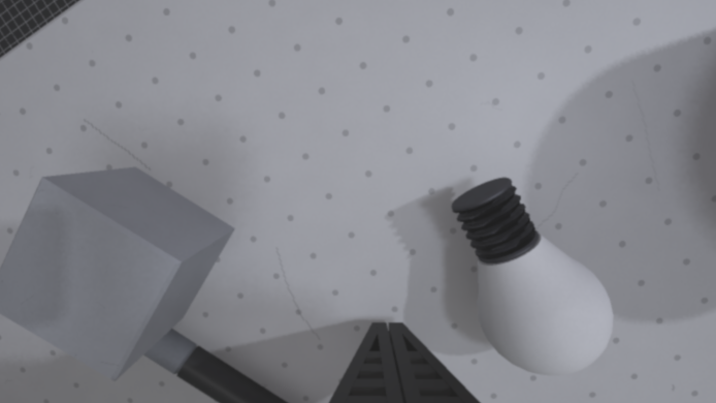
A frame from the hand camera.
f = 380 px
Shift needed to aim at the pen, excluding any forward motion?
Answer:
left by 1.9 in, down by 0.6 in
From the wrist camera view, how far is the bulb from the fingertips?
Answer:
approximately 1.9 in
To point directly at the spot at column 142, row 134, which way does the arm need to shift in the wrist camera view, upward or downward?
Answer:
up
